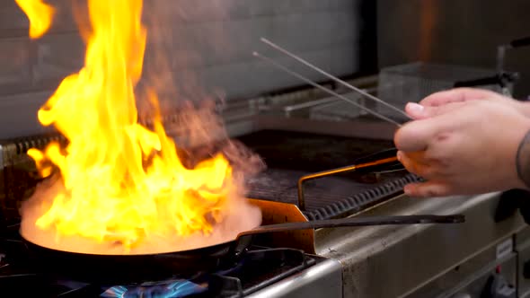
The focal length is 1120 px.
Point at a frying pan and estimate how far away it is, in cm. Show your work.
Location: (184, 258)
Endpoints: (48, 272), (461, 218)
Size in the image = √((461 − 48)² + (272 − 218)²) = 417 px
Actual size ≈ 44.3 cm
Distance from the camera = focal length × actual size / size in the image = 1120 × 44.3 / 417 = 119.0 cm
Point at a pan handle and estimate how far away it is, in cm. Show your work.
Location: (355, 223)
Endpoints: (238, 236), (464, 216)
Size in the image = √((464 − 238)² + (236 − 216)²) = 227 px
Actual size ≈ 24.9 cm
Distance from the camera = focal length × actual size / size in the image = 1120 × 24.9 / 227 = 122.9 cm
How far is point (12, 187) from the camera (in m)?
1.474
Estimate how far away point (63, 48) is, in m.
1.650
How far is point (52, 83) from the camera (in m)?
1.648
